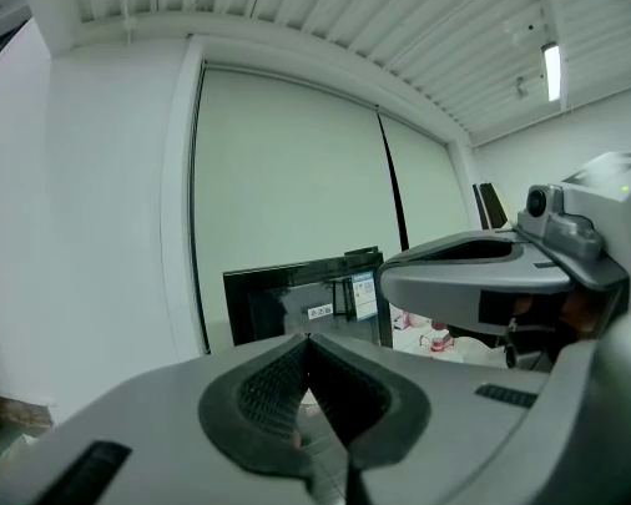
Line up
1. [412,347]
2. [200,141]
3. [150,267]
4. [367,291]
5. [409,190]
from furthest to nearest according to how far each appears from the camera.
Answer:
[409,190] → [412,347] → [200,141] → [150,267] → [367,291]

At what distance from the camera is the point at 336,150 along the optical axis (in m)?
1.38

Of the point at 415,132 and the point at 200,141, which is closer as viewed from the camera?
the point at 200,141

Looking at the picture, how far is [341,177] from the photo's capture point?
137.9 cm

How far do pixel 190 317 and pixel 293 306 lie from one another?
590mm

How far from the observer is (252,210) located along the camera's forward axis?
3.381ft

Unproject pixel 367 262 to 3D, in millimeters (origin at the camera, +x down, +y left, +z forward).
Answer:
(26, -133, 476)

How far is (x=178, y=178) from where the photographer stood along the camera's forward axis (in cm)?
69.0

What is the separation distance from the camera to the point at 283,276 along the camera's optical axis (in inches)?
15.13

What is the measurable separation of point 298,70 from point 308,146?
713 mm

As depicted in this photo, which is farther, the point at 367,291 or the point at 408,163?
the point at 408,163

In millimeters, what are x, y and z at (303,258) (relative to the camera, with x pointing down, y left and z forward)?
(40, 74, 1175)

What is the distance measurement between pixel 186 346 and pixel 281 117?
1.50 metres

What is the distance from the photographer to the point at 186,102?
690 millimetres

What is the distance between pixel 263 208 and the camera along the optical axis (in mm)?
1065

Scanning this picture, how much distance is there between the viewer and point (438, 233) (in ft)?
6.47

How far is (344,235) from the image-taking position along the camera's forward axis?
135.4 centimetres

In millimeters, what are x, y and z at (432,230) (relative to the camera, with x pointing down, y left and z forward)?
(-239, -1299, 1915)

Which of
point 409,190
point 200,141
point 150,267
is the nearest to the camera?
point 150,267

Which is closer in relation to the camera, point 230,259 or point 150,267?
point 150,267

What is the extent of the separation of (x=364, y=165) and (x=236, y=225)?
3.920 feet

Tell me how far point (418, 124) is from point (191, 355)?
3.18 metres

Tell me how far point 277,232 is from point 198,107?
0.97 meters
